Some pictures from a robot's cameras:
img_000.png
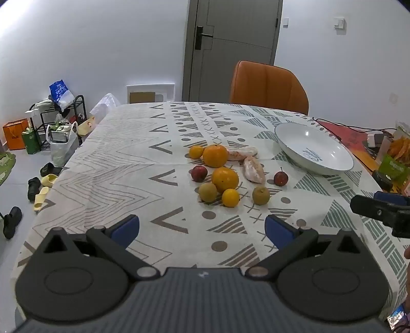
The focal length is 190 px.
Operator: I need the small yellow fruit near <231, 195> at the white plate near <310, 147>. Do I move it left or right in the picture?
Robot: right
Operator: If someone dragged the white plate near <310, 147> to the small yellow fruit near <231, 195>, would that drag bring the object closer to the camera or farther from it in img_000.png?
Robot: closer
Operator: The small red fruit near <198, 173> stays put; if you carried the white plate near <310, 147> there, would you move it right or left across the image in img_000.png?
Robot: left
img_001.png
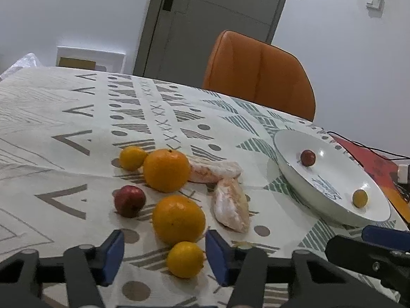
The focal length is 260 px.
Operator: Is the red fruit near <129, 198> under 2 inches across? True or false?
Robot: true
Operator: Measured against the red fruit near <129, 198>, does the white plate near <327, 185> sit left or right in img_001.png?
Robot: right
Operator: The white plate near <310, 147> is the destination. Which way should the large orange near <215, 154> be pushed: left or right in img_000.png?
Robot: right
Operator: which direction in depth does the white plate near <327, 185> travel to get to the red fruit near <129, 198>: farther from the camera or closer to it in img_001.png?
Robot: closer
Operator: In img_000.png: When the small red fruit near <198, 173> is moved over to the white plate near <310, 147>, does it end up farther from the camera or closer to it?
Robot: farther
